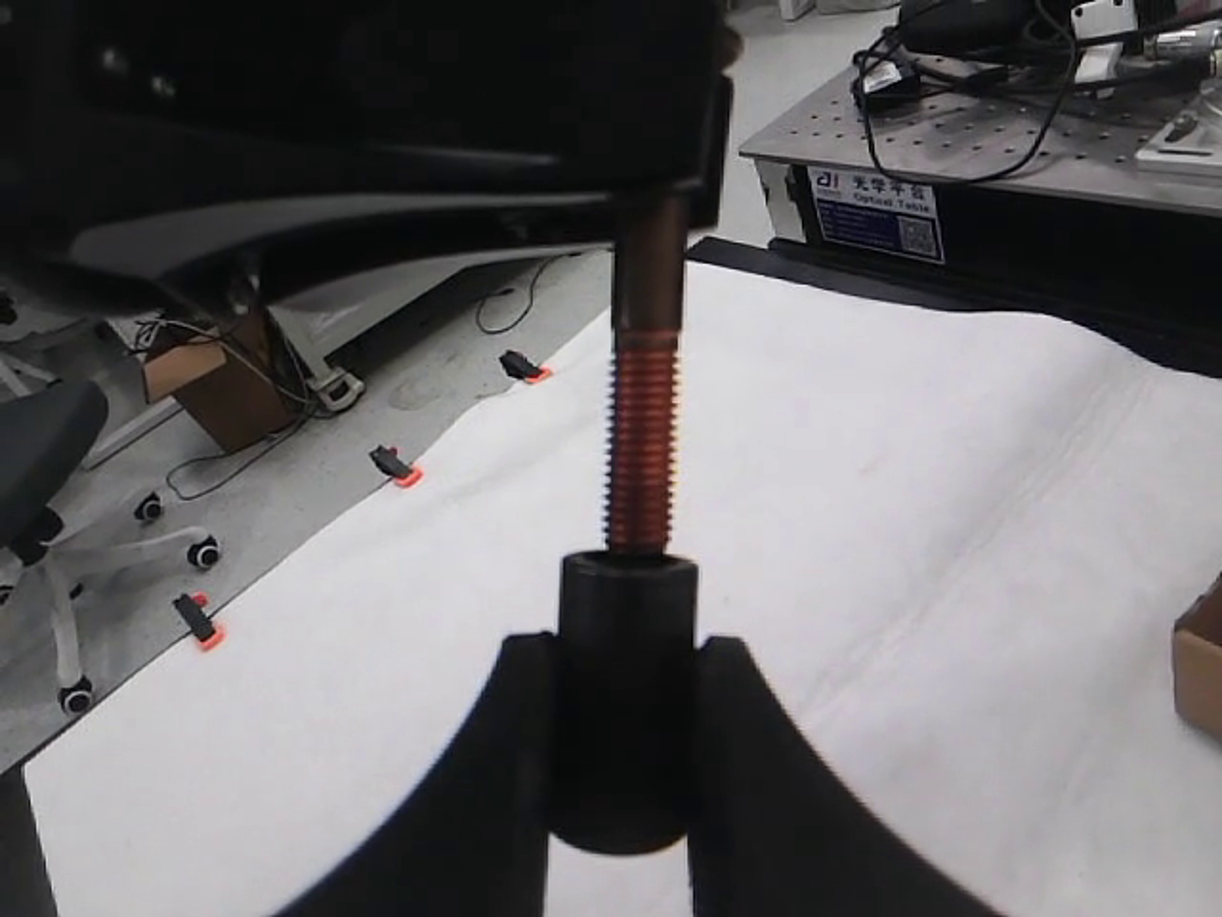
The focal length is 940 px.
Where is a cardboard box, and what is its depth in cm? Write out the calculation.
Position in the image: (218, 390)
Edges: (200, 337), (233, 451)
Apparent size = √((233 - 200)² + (451 - 337)²) = 119 px
Actual size ≈ 31.8 cm
Distance = focal length × actual size / apparent size = 940 × 31.8 / 119 = 251.2 cm
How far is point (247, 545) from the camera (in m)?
2.160
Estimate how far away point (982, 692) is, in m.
0.408
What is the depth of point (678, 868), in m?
0.397
